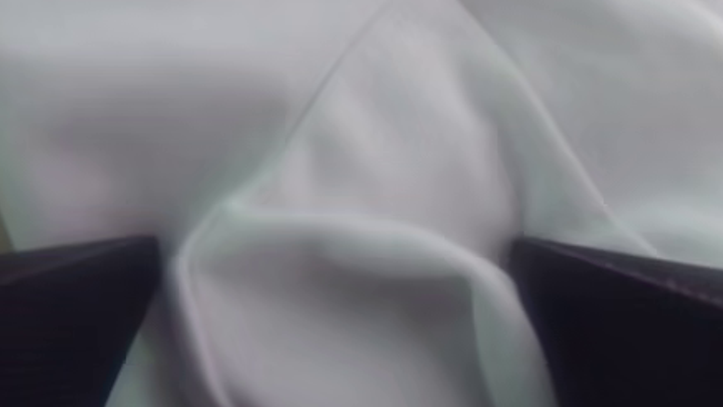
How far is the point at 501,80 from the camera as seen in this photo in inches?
4.16

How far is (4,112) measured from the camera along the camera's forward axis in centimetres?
9.1

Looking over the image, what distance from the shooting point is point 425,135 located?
0.103 meters

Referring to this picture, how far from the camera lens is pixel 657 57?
0.103 m

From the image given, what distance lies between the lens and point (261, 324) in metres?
0.094

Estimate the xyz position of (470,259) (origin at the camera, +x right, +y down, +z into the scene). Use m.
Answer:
(0.019, 0.010, 0.098)

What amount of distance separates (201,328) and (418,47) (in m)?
0.065

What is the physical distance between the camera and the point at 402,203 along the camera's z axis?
10.1 centimetres

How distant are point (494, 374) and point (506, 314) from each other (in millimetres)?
11

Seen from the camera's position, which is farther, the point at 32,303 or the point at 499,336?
the point at 499,336

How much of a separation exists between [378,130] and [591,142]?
0.041m

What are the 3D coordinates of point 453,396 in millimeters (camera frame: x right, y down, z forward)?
(16, 33, 93)

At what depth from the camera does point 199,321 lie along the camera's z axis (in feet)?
0.306

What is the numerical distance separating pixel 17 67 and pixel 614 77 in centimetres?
11.6

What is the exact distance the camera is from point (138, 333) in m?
0.095

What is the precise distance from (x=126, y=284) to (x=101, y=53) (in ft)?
0.135

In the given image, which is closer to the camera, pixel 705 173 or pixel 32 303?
pixel 32 303

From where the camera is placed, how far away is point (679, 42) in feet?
0.338

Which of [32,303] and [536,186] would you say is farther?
[536,186]

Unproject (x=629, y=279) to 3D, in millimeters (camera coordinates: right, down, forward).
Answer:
(36, 11, 71)
